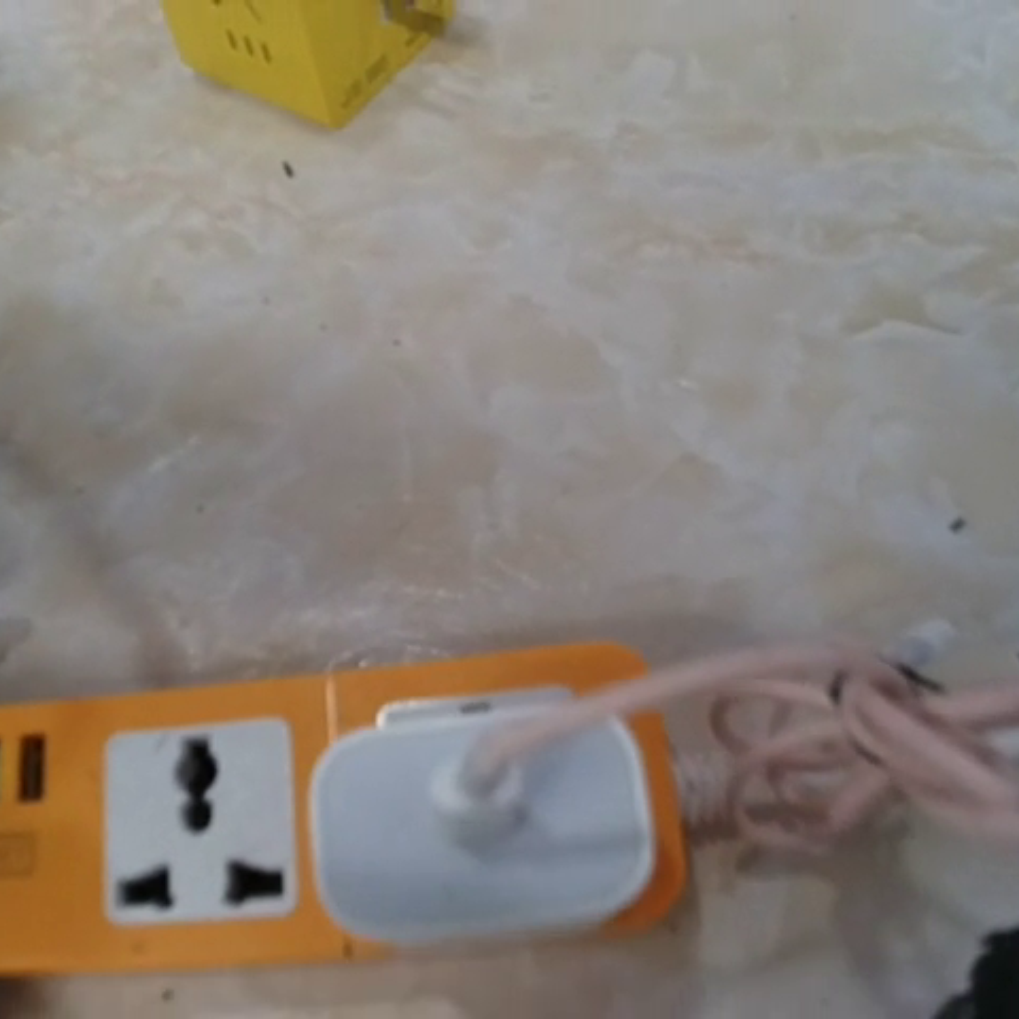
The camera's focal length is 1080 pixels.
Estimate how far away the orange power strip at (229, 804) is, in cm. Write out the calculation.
Physical size ≈ 4.8 cm
Edges: (217, 687), (246, 962)
Size in the image = √((246 − 217)² + (962 − 687)²) = 277 px
Distance from the camera = focal length × physical size ÷ size in the image = 1080 × 4.8 ÷ 277 = 18.7 cm
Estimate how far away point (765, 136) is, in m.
0.268
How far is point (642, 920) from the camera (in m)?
0.168
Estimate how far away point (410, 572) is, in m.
0.228
